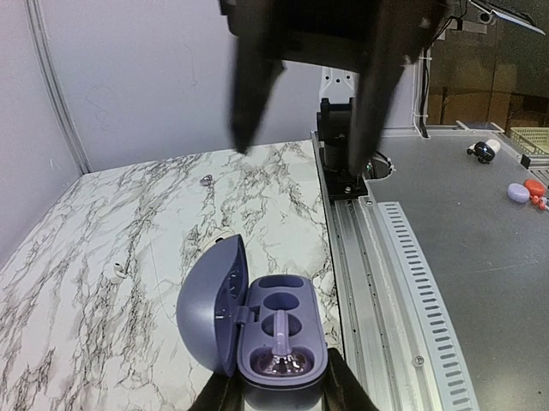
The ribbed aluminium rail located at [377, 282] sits 34 cm from the camera.
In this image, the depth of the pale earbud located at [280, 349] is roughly 8 cm.
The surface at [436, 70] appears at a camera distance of 204 cm.
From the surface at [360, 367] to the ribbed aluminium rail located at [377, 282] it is 11 cm.
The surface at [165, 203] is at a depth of 54 cm.
